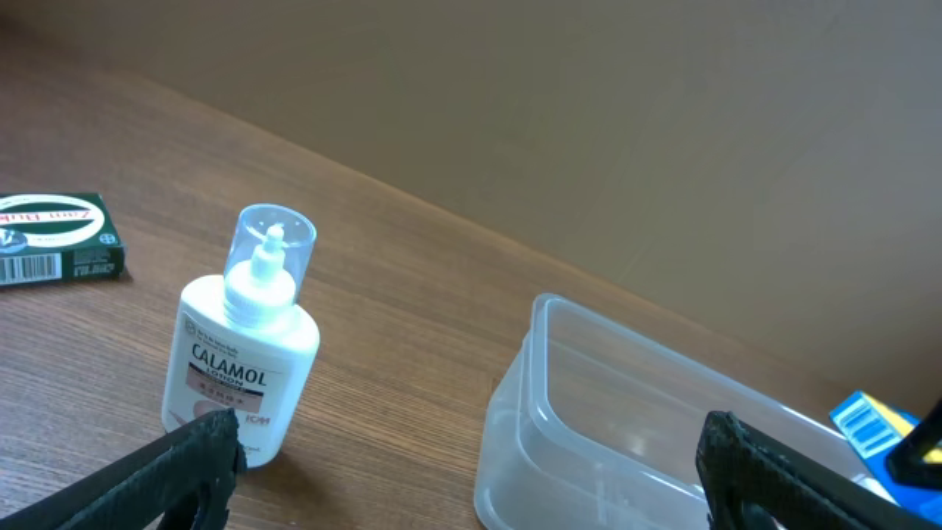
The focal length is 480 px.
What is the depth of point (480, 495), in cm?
28.2
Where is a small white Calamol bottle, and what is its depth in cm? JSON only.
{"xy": [246, 337], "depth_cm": 19.4}
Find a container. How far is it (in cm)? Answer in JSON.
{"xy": [604, 399], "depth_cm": 36.6}
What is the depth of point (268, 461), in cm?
25.2
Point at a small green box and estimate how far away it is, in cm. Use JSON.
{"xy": [61, 242], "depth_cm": 27.6}
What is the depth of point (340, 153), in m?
0.590
